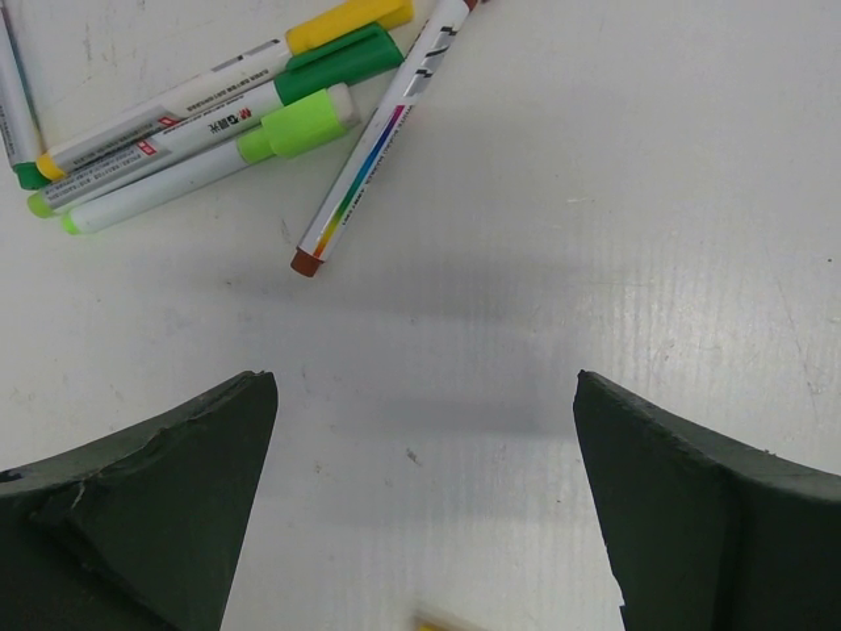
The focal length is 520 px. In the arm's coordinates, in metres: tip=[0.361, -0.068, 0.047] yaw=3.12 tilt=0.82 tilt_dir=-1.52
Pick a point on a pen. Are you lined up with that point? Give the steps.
Pen: pixel (260, 65)
Spot straight below the gripper: (429, 367)
Gap right in the picture ≈ -0.054 m
Gap up in the picture ≈ 0.099 m
Picture right, in the arm's axes = (cos(yaw), sin(yaw)) = (cos(3.12), sin(3.12)) = (-1.000, 0.022)
Picture up, in the arm's axes = (-sin(yaw), cos(yaw)) = (-0.022, -1.000)
Move = gap right * picture right + gap up * picture up = -0.054 * (-1.000, 0.022) + 0.099 * (-0.022, -1.000) = (0.052, -0.100) m
New position = tip + move = (0.361, -0.068) + (0.052, -0.100) = (0.413, -0.168) m
Length of the move = sqrt(0.052^2 + (-0.100)^2) = 0.113 m
Lined up (within 0.02 m)? 0.113 >= 0.02, so no
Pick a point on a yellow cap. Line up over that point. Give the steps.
Yellow cap: pixel (339, 25)
Spot straight below the gripper: (429, 367)
Gap right in the picture ≈ -0.027 m
Gap up in the picture ≈ 0.108 m
Picture right, in the arm's axes = (cos(yaw), sin(yaw)) = (cos(3.12), sin(3.12)) = (-1.000, 0.022)
Picture up, in the arm's axes = (-sin(yaw), cos(yaw)) = (-0.022, -1.000)
Move = gap right * picture right + gap up * picture up = -0.027 * (-1.000, 0.022) + 0.108 * (-0.022, -1.000) = (0.025, -0.109) m
New position = tip + move = (0.361, -0.068) + (0.025, -0.109) = (0.386, -0.177) m
Length of the move = sqrt(0.025^2 + (-0.109)^2) = 0.112 m
Lined up already (within 0.02 m)? 0.112 >= 0.02, so no
